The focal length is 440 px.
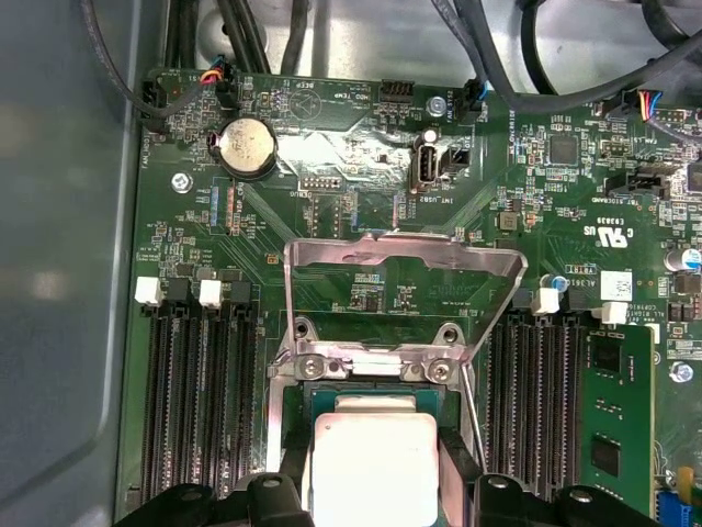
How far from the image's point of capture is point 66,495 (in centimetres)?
12.7

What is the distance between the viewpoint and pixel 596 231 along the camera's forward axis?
0.558 ft

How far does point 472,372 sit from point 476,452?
1.16 inches

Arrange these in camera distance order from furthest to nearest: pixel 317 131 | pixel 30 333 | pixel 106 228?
1. pixel 317 131
2. pixel 106 228
3. pixel 30 333

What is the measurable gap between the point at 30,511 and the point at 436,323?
0.133m

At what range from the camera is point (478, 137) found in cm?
16.9

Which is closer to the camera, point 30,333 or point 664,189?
point 30,333

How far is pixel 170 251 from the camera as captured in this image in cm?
15.9

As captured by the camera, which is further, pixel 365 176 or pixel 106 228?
pixel 365 176

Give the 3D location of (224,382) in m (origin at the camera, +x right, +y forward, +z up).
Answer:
(-0.044, 0.155, -0.041)

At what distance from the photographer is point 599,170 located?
17.2 centimetres

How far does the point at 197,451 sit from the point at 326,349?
0.058 m

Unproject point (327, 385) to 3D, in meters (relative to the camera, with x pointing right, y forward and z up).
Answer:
(-0.008, 0.155, -0.042)

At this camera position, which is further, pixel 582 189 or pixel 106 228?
pixel 582 189

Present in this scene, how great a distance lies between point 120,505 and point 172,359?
0.054 metres

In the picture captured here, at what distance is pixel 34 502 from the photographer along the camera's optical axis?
0.113 meters

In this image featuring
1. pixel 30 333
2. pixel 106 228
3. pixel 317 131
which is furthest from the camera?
pixel 317 131

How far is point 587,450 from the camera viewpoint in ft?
0.508

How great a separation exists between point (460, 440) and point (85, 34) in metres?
0.169

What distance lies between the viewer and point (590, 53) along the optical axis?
18.9 centimetres

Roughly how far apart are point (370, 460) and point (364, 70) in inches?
5.93

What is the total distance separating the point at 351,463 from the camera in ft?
0.463

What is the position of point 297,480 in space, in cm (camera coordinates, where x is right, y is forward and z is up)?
(-1.4, 11.6, -5.7)
